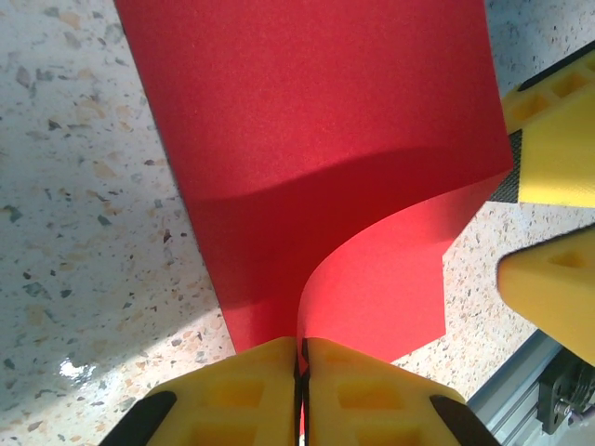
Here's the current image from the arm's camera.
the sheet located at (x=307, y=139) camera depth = 10.0cm
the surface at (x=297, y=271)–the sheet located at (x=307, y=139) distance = 4.0cm
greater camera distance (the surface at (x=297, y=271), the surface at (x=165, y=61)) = the surface at (x=297, y=271)
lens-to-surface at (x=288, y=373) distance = 6.9cm
